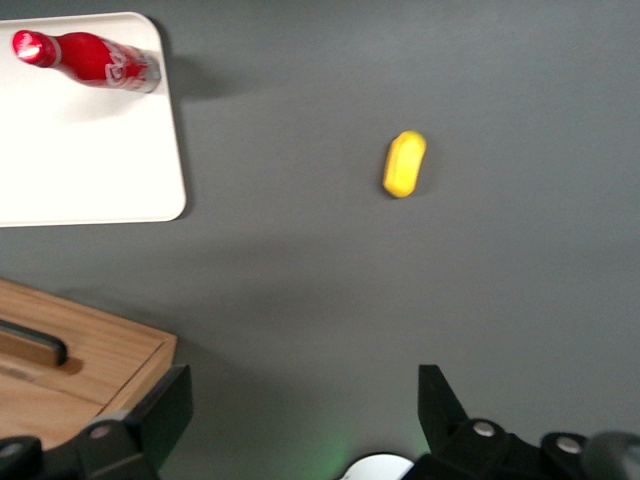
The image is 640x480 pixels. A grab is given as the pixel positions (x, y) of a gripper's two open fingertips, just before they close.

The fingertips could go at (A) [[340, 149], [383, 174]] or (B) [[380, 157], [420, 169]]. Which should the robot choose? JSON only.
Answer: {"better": "B", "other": "finger_hits_object"}

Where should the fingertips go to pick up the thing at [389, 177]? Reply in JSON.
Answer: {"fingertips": [[379, 158], [422, 168]]}

